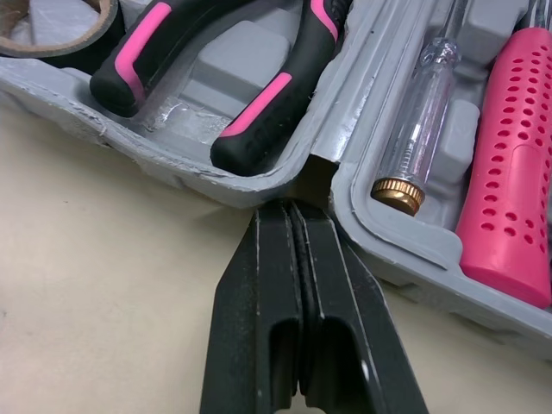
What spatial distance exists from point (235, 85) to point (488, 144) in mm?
77

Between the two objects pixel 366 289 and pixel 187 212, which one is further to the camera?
pixel 187 212

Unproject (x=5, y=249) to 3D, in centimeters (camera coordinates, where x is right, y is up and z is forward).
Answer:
(-7.3, -1.2, 8.9)

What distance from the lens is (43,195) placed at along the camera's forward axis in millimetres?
94

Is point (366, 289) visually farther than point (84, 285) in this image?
No

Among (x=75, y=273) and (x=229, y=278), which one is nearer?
(x=229, y=278)

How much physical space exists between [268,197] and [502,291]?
0.058m

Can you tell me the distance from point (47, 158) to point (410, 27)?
115mm

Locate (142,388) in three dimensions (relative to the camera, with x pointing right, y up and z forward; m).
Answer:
(-0.032, -0.044, 0.080)

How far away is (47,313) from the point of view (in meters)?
0.085

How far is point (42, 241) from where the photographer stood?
0.092 metres

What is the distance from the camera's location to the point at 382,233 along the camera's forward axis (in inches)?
2.93

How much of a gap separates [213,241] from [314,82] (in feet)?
0.175

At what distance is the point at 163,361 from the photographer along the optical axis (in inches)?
3.27

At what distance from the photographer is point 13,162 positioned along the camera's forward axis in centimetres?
9.4

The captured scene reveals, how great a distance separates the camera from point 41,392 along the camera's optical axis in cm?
7.7

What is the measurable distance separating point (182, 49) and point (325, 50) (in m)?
0.044

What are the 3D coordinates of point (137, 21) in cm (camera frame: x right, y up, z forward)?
(-3.7, 5.0, 9.0)

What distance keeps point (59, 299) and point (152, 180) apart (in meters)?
0.039

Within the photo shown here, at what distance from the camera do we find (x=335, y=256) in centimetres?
6.4

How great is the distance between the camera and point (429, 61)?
0.360 feet
